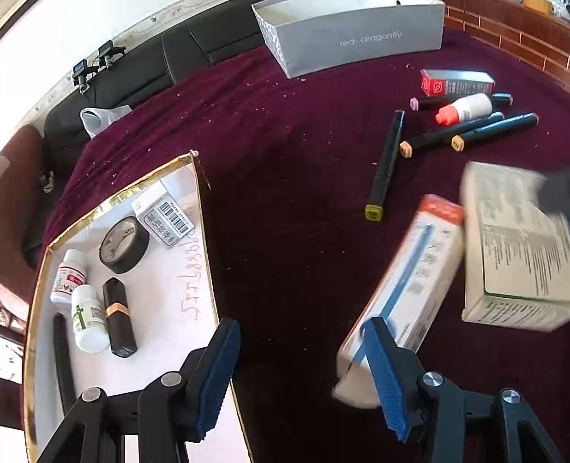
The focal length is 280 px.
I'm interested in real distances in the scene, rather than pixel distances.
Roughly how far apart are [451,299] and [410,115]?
211mm

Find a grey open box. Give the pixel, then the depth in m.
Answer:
(354, 33), 0.337 m

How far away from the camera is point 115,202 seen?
263 millimetres

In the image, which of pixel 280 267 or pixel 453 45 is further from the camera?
pixel 453 45

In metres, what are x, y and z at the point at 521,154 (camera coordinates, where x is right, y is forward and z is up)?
(0.232, 0.200, 0.083)

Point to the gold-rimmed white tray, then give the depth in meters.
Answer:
(159, 310), 0.205 meters

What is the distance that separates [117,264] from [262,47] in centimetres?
52.2

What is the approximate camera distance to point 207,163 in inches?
12.13

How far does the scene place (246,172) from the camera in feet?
0.910

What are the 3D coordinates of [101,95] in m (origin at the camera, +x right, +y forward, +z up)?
(-0.918, 1.073, 0.696)

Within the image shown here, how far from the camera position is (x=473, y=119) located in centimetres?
22.6

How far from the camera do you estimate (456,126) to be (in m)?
0.224

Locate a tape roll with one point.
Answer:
(125,245)

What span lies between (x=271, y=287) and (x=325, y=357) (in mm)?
62

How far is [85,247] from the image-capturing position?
27.4 centimetres

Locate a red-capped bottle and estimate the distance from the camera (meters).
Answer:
(464, 109), 0.229 meters

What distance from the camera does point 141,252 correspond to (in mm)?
246

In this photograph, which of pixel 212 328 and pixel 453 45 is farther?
pixel 453 45

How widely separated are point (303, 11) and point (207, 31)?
95.4 centimetres

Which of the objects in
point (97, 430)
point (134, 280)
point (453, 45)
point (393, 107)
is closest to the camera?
point (97, 430)

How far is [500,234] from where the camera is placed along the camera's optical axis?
12.3cm

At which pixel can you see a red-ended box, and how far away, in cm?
(455, 81), 25.9 cm
